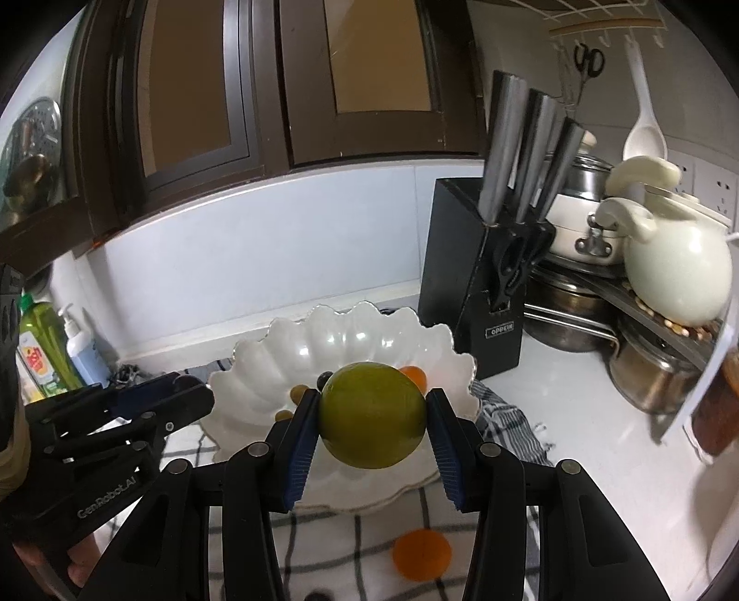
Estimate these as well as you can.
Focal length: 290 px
Which is further off, point column 255, row 512 or point column 156, row 242?
Point column 156, row 242.
Estimate the distance between the camera and point column 486, row 367. Measure in cm. A rough figure will do.
33 cm.
Which one is closer to the lens, point column 378, row 502 or point column 534, row 389, in this image?
Point column 378, row 502.
What is the distance between point column 255, row 512 and point column 378, row 502, measured point to point? Measure in cm. A rough figure will do.
14 cm.
